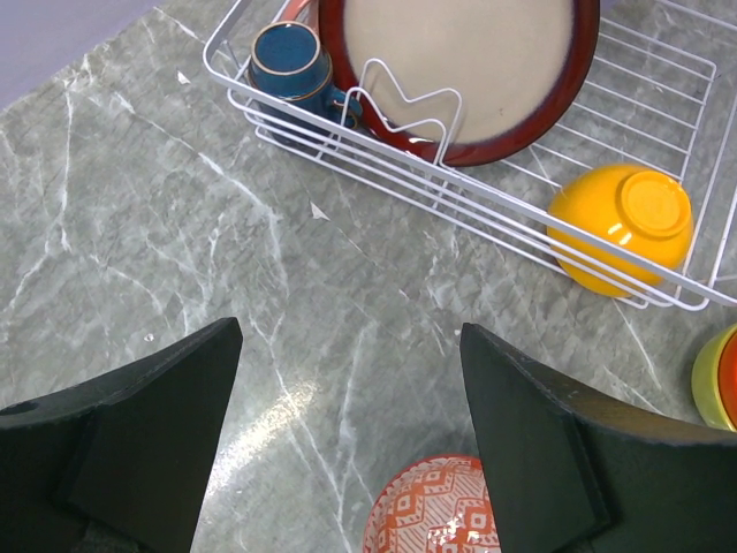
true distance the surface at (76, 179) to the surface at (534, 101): 40.2 cm.
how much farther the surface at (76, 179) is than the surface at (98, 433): 33.6 cm.
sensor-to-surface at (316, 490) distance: 34.6 cm.
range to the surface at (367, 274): 39.2 cm.
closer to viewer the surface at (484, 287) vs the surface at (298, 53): The surface at (298, 53).
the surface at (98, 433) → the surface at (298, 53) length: 31.3 cm.
